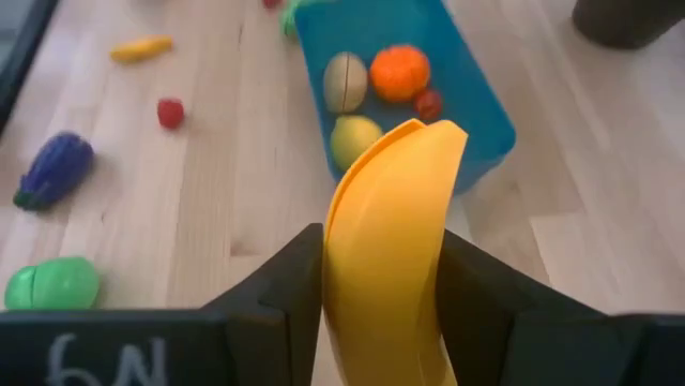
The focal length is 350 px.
**For reaching the lemon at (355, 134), does the orange pumpkin go up or down in the picture?**
Down.

**In this gripper camera view, is the orange pumpkin too wide to fit between fingers that open to 1.3 in?**
Yes.

